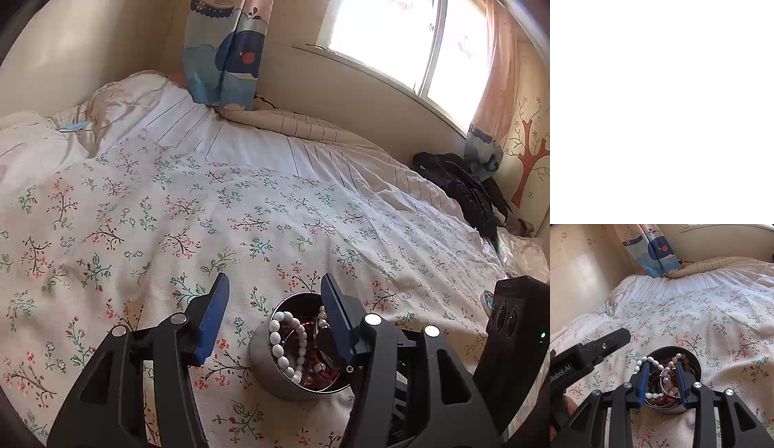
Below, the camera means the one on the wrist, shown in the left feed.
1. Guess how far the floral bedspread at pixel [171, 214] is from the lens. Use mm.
295mm.
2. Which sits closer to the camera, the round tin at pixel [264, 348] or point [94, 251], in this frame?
The round tin at pixel [264, 348].
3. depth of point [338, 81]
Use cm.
81.2cm.
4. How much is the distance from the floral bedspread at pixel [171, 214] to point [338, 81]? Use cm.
96.5cm.
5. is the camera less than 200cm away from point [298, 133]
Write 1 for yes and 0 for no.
1
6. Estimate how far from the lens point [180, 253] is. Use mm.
221mm.
